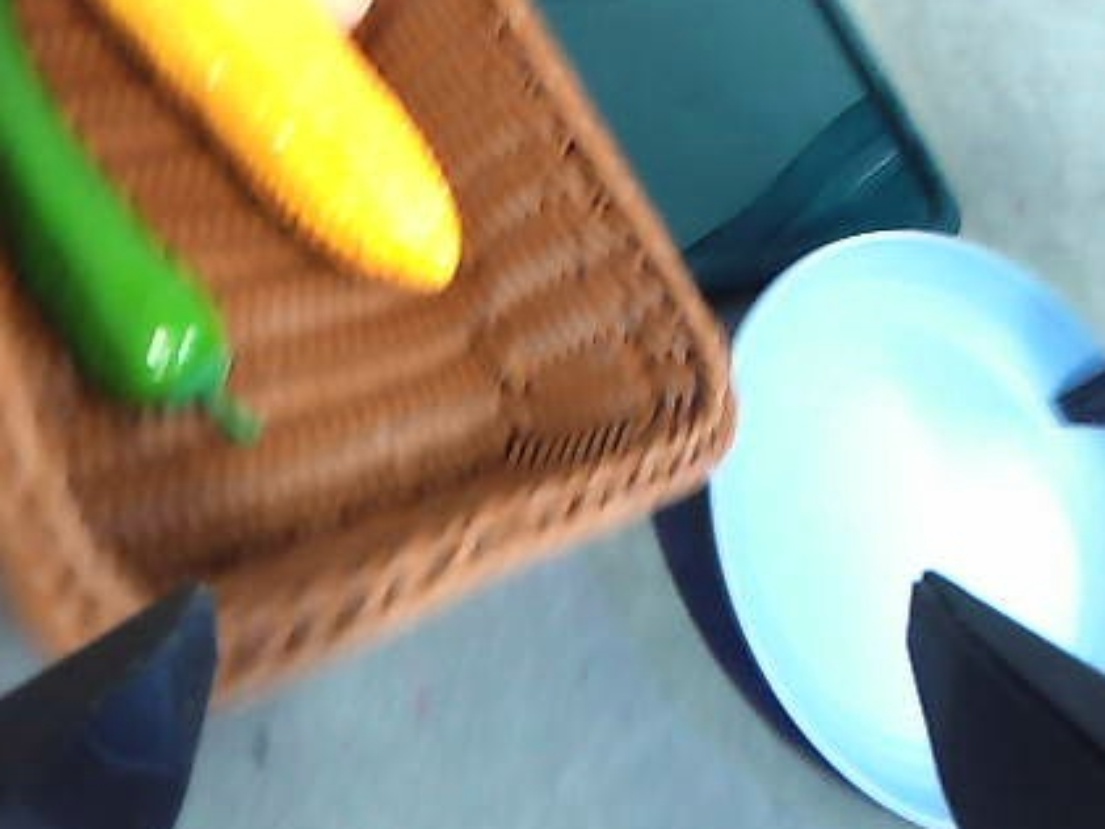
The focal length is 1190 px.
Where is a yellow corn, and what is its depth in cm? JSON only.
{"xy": [274, 74], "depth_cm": 31.8}
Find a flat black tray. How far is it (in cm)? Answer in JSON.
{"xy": [744, 85], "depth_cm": 52.2}
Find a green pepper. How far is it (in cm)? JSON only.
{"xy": [77, 192], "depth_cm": 28.5}
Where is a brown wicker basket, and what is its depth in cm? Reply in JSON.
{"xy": [589, 442], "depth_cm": 34.0}
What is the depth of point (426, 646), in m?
0.322
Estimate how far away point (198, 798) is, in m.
0.277
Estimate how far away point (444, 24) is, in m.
0.379
